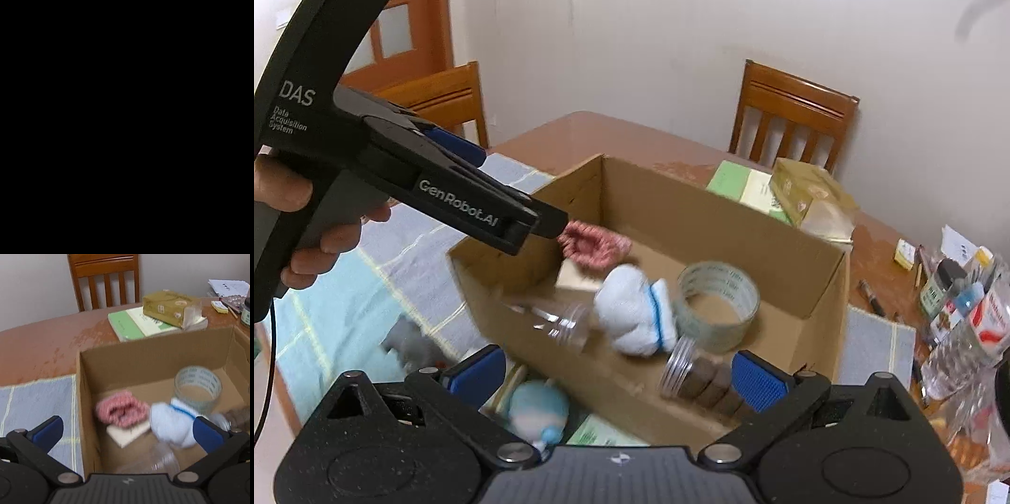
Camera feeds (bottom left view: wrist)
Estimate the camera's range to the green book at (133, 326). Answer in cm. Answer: Around 51.3 cm
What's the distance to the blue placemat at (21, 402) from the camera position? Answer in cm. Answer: Around 37.0 cm
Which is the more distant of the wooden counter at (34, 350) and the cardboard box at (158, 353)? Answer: The wooden counter
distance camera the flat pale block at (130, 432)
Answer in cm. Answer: Around 28.8 cm
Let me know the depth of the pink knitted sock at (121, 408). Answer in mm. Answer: Around 275 mm
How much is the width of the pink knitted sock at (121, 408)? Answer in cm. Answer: Around 6.3 cm
